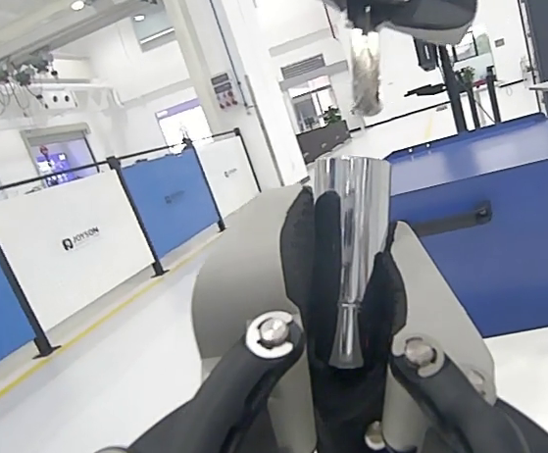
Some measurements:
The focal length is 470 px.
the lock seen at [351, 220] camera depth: 4.4 inches
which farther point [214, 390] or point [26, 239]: Point [26, 239]
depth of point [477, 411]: 2.8 inches
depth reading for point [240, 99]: 255.4 inches
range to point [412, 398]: 3.1 inches
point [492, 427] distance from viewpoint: 2.7 inches
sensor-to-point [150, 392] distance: 91.0 inches
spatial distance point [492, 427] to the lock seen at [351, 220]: 2.2 inches
